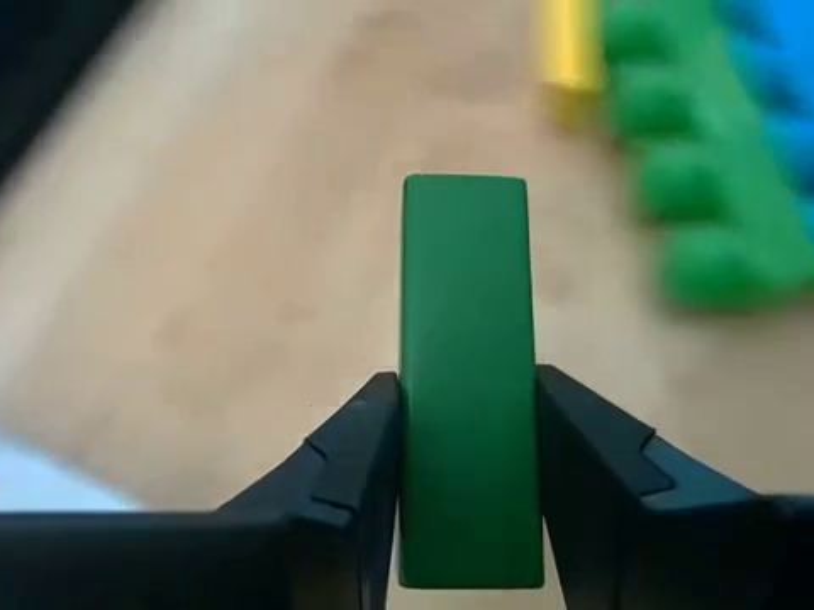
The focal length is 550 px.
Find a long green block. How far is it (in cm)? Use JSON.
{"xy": [470, 505], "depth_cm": 9.0}
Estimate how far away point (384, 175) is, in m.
0.226
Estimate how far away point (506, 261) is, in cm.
10.2
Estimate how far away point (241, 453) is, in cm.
20.4
